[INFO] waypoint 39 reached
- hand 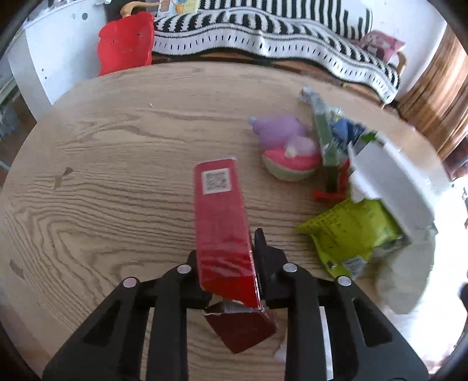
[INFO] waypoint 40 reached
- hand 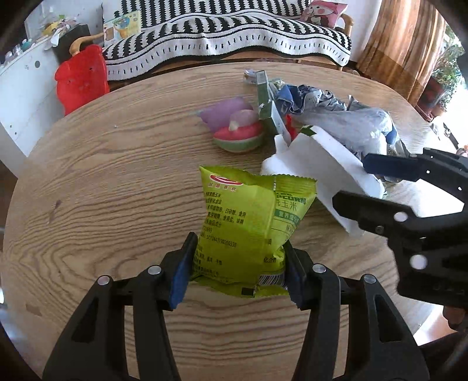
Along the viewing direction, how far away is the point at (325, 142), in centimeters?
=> 13.9
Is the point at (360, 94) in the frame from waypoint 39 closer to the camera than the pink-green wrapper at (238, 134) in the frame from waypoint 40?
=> no
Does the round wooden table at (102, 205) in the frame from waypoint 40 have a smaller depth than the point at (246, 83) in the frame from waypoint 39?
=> yes
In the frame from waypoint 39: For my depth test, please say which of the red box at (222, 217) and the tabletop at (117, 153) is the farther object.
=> tabletop
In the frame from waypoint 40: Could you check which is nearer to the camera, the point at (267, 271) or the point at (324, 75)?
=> point at (267, 271)
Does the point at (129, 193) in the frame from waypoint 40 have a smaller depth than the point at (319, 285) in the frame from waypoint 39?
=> no
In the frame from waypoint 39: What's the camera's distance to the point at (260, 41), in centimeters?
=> 59.0
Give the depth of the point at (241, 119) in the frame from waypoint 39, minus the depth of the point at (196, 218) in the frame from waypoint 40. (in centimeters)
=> 7.0
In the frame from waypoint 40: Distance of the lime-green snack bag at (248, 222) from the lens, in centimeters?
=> 8.5
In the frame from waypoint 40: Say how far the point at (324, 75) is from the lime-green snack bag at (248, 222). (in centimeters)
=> 40.0
